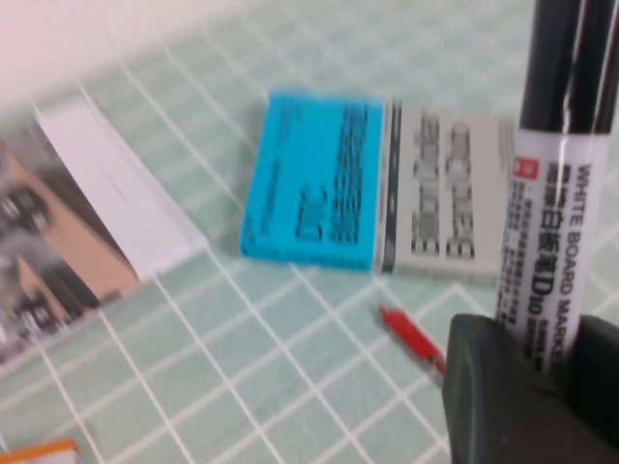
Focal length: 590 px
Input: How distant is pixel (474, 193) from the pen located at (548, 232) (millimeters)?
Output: approx 445 mm
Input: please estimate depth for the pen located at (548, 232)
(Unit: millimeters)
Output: Close to 98 mm.
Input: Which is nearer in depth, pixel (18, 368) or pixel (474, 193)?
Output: It looks like pixel (18, 368) is nearer.
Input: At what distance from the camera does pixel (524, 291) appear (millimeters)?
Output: 103 mm, roughly.
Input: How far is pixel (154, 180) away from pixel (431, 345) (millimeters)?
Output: ~297 mm
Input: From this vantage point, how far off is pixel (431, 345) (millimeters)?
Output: Estimated at 450 mm.
